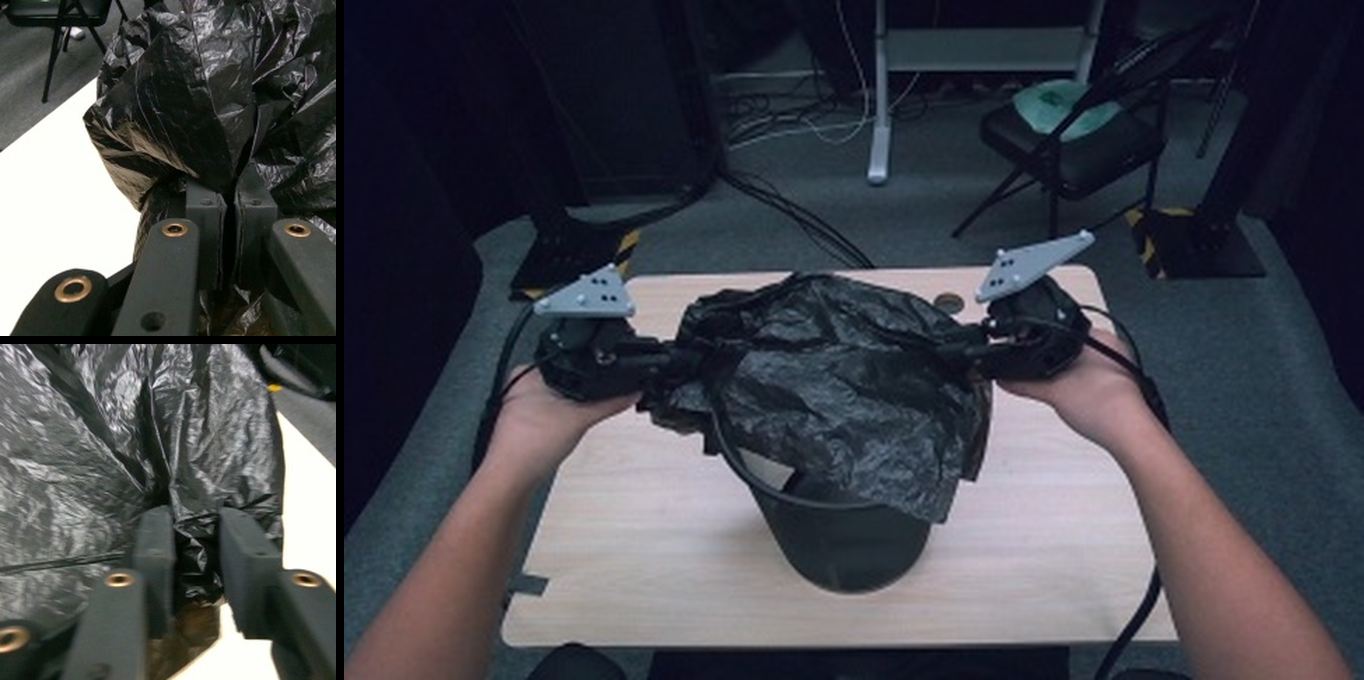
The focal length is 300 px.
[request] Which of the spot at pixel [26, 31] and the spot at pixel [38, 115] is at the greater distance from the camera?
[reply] spot at pixel [26, 31]
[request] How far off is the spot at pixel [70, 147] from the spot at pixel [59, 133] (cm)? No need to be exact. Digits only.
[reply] 4
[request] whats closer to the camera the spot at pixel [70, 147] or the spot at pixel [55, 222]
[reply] spot at pixel [55, 222]
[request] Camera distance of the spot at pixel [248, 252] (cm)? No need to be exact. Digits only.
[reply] 8
